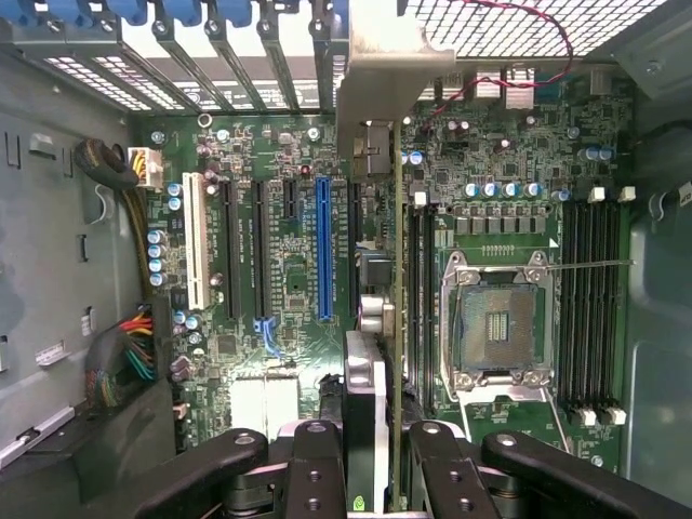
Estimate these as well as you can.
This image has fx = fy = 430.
**what is the distance from camera to the spot at 143,100 minus the distance to the gpu at 368,411**
About 12.0 cm.

**How do the spot at 258,25 and the spot at 335,480 compare, which is closer to the camera?**
The spot at 335,480.

**Checking: how far is the spot at 240,282 from my camera right now?**
About 27.9 cm.

**I'd like the distance from the camera to the spot at 122,30.**
About 16.4 cm.

**What is the distance between the gpu at 368,411 and the spot at 240,282, measured point to point?**
About 18.1 cm.

**What's the camera's distance to the spot at 601,64?**
About 24.2 cm.

**I'd like the distance from the camera to the spot at 492,194.**
About 27.2 cm.

